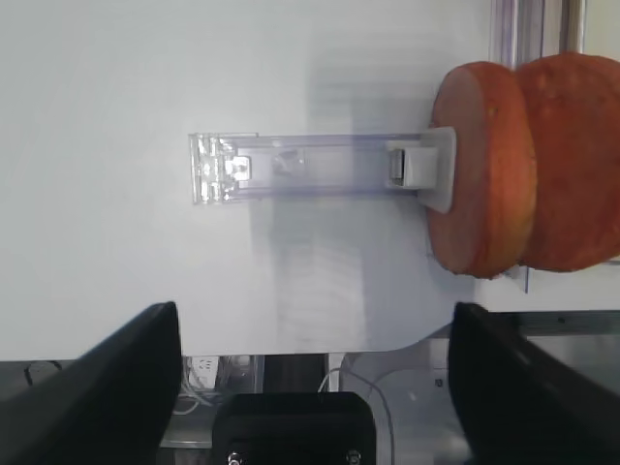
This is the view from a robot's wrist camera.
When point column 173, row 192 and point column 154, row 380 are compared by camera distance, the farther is point column 173, row 192.
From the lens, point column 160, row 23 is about 25.3 cm away.
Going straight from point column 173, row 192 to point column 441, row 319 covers 17.4 cm.
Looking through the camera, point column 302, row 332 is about 28.5 cm away.
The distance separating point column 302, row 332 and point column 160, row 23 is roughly 19.0 cm.
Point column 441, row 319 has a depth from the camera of 28.7 cm.
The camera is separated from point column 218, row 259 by 27.5 cm.
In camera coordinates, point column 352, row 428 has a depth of 28.5 cm.
